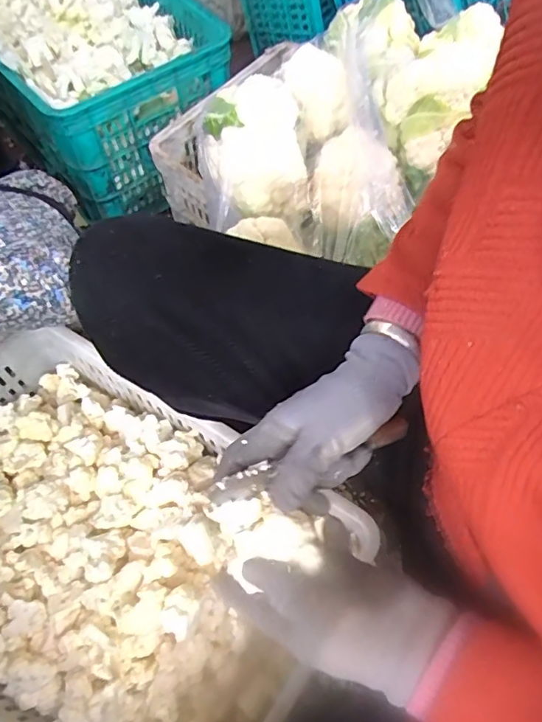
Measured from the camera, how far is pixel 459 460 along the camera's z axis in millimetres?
201

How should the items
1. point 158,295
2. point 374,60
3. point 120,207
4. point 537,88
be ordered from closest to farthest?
point 537,88
point 158,295
point 374,60
point 120,207

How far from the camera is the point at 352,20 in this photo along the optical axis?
2.563 ft

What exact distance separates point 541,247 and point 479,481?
0.089 metres

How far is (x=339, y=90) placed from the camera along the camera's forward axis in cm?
72.9

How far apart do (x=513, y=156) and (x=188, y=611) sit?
0.439 metres

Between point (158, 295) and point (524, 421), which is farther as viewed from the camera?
point (158, 295)

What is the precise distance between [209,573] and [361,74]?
0.611 meters

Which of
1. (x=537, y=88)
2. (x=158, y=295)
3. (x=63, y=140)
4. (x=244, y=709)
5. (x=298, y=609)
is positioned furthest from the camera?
(x=63, y=140)

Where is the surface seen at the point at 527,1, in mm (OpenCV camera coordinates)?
(84, -116, 176)

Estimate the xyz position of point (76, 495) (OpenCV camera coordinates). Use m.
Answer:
(-0.228, 0.162, 0.617)

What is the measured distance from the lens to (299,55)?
0.735 metres

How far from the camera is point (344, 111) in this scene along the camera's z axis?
0.738m

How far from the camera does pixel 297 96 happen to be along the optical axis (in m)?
0.685

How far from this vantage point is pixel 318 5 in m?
1.001

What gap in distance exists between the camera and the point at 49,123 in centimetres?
89.3

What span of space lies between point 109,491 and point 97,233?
11.58 inches

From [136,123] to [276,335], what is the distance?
69.8 centimetres

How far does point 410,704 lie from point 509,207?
252 millimetres

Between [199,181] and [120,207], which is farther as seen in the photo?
[120,207]

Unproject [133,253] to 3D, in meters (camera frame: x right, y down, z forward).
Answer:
(-0.101, -0.078, 0.402)

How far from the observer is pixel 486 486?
19.1 centimetres

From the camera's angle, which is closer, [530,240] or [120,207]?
[530,240]
